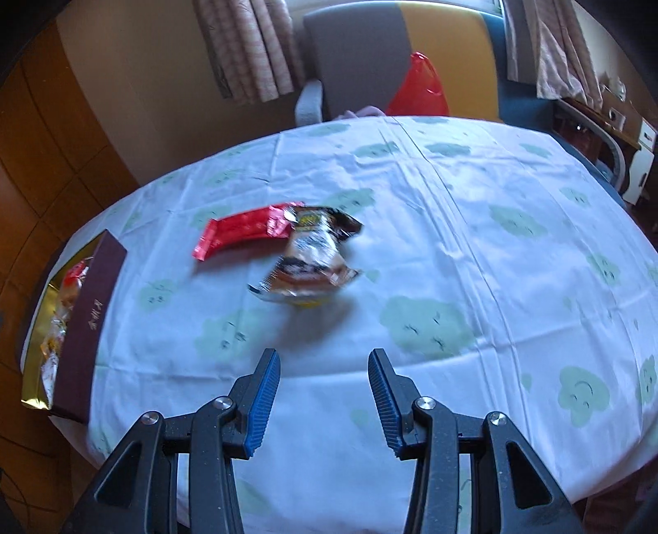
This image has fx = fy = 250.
How far off is the spot at pixel (401, 270) from whoever took this picture?
[A] 19.4 cm
[B] 11.0 cm
[C] 59.9 cm
[D] 34.1 cm
[A]
Distance, the spot at pixel (275, 277) to the spot at pixel (463, 109)?
[A] 204.8 cm
[B] 32.9 cm
[C] 111.3 cm
[D] 60.5 cm
[C]
depth check: the spot at pixel (376, 303) vs the spot at pixel (311, 166), which is farther
[A] the spot at pixel (311, 166)
[B] the spot at pixel (376, 303)
[A]
Tell me the distance from the camera to the spot at pixel (463, 109).
[A] 73.8 cm
[B] 122.9 cm
[A]
The spot at pixel (360, 311) — depth?
[A] 11.0 cm
[B] 18.1 cm
[B]
distance from camera to the spot at pixel (227, 131)?
[A] 116.3 cm
[B] 190.0 cm
[A]
Report the depth value at the spot at pixel (275, 277).
[A] 17.4 cm
[B] 10.8 cm
[A]
